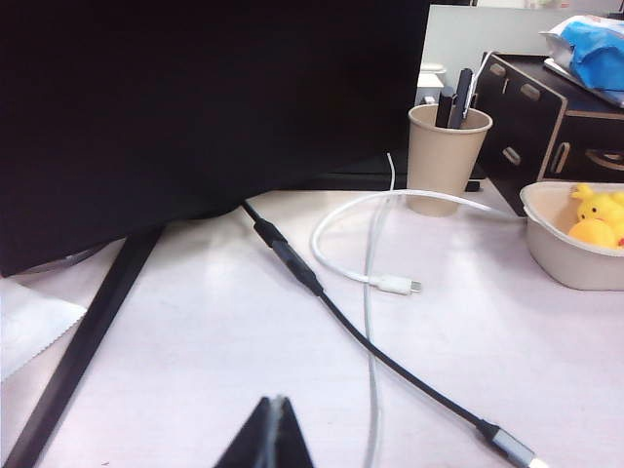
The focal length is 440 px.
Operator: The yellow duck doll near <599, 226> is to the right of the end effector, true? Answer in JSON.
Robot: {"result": true}
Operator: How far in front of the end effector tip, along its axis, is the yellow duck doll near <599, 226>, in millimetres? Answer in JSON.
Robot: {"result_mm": 245}
